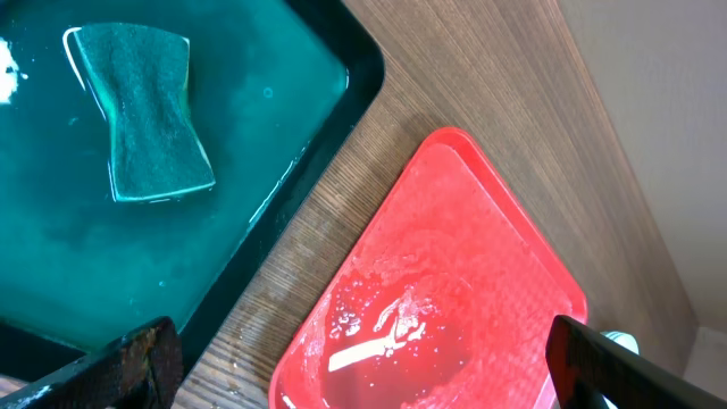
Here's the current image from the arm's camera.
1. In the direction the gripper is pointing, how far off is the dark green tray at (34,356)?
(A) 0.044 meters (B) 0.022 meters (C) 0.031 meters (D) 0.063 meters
D
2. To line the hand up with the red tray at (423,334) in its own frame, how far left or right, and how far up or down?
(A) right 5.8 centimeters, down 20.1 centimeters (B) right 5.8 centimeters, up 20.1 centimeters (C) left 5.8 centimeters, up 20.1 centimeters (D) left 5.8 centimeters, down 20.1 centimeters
A
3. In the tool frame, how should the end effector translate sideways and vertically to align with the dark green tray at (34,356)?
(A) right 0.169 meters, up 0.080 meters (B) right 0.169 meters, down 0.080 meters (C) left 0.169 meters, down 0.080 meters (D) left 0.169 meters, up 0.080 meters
C
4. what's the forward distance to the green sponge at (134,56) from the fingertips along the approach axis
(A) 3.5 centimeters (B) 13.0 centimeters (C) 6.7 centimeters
B
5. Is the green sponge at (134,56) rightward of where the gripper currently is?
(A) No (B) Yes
A
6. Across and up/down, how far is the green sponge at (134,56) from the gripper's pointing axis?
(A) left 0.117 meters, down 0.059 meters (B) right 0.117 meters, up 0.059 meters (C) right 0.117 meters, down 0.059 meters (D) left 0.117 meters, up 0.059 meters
D
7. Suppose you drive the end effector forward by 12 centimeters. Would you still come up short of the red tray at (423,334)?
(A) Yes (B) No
A
